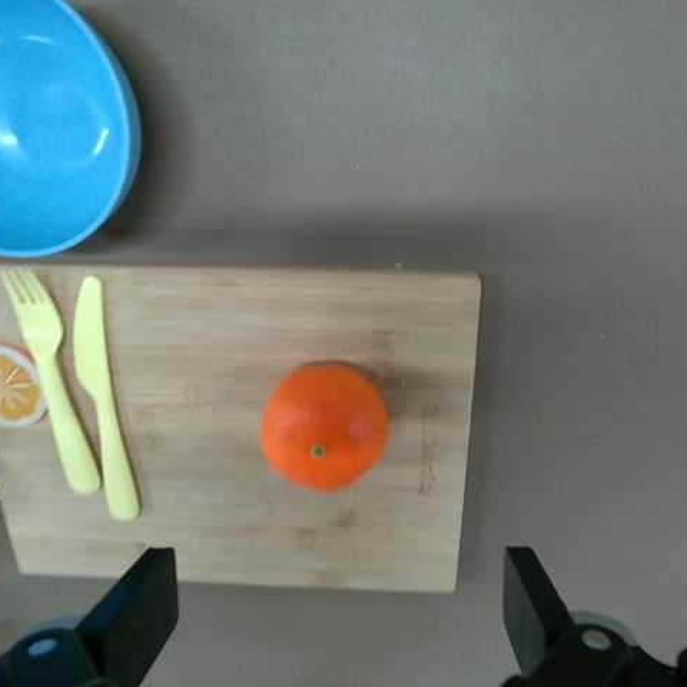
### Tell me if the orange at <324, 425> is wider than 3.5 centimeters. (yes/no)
yes

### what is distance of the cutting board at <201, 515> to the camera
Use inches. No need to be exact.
15 inches.

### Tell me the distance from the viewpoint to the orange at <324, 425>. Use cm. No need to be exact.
Roughly 30 centimeters.

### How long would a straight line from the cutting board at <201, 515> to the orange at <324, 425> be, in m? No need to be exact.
I get 0.15 meters.

